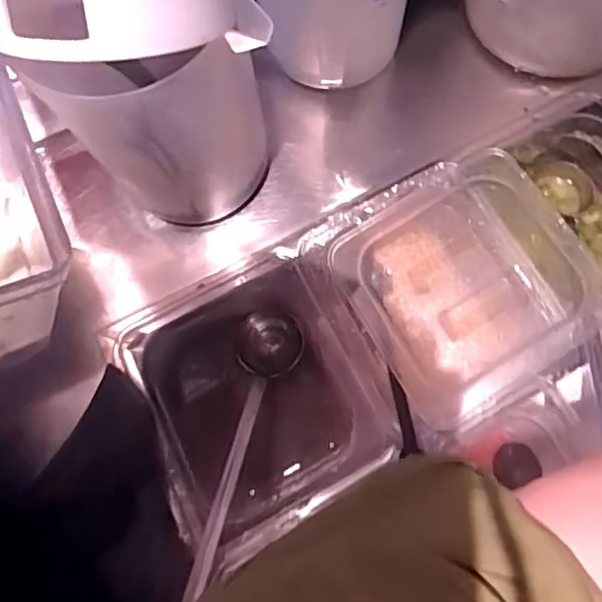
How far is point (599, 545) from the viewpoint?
0.28 metres

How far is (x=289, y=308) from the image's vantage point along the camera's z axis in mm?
521

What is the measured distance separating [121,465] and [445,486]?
0.27 m

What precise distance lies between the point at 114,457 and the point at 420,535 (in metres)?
0.28

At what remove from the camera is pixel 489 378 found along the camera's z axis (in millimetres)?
459

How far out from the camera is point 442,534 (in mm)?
255

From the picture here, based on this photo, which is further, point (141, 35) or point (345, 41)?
point (345, 41)

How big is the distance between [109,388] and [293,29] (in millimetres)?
311

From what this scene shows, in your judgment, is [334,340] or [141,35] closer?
[141,35]

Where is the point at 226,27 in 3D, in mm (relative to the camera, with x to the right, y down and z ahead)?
(-38, -143, 295)

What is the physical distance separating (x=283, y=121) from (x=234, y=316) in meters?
0.18

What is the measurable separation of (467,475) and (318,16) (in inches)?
13.45

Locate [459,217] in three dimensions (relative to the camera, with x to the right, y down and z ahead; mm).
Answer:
(131, -74, 496)

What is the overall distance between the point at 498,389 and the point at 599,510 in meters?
0.17

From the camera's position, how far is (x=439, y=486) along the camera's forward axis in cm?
27.7

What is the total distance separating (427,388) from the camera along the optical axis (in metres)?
0.46

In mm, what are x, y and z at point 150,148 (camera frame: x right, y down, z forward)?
(-92, -97, 368)

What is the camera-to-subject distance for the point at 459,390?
0.46 m

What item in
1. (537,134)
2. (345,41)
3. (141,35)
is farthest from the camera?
(537,134)

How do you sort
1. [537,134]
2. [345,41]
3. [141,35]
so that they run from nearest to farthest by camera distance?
[141,35], [345,41], [537,134]

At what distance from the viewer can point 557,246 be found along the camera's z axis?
18.51 inches

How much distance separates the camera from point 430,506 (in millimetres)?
267
